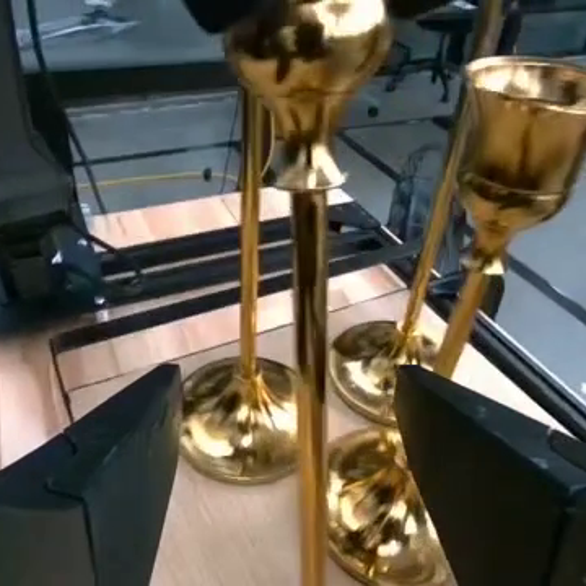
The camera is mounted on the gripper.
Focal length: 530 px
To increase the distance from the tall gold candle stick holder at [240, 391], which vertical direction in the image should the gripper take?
up

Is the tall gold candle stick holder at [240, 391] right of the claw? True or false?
False.

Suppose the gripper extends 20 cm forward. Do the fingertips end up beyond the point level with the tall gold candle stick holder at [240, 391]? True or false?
True.

